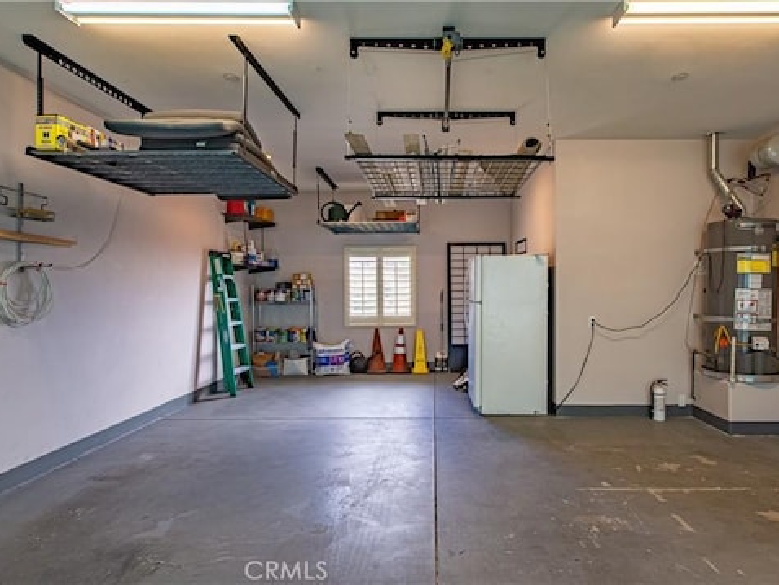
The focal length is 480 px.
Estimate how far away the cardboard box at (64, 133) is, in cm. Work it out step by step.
Endpoints: (33, 131), (96, 135)
True span ≈ 36.2 cm
Span in the image = √((96 - 33)² + (135 - 131)²) = 63 px
Distance = focal length × true span / span in the image = 480 × 36.2 / 63 = 275.8 cm
